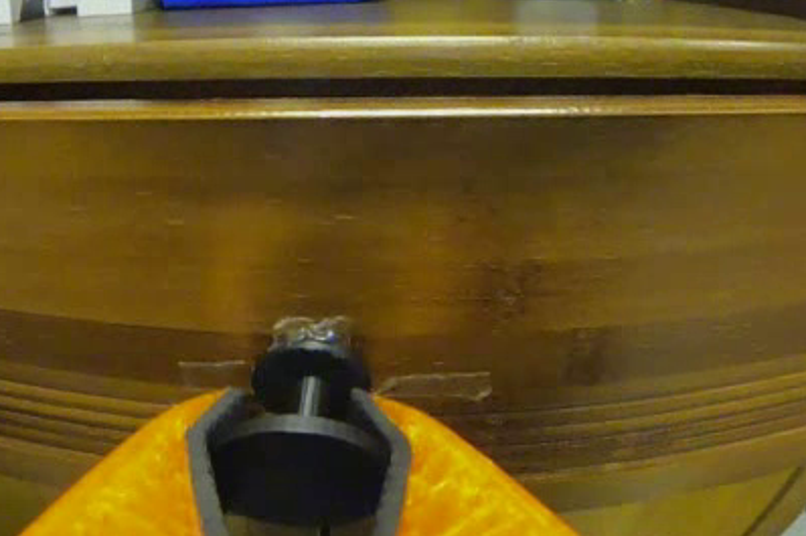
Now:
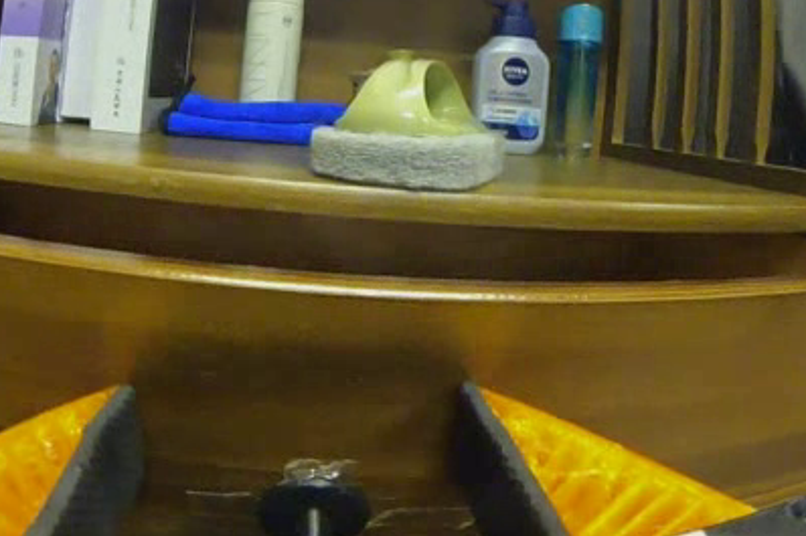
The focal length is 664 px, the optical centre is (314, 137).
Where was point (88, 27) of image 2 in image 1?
out of view
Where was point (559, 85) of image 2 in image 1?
out of view
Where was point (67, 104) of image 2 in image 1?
out of view
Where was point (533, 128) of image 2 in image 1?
out of view
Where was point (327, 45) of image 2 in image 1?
out of view
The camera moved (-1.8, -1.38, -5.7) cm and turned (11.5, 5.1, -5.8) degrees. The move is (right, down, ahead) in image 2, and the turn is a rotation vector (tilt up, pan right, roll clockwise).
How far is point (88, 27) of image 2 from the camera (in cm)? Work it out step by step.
Same point in image 1: out of view, so can't triangulate
Estimated depth ≈ 43.3 cm
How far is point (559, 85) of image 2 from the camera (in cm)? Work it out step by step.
Same point in image 1: out of view, so can't triangulate
Estimated depth ≈ 52.7 cm
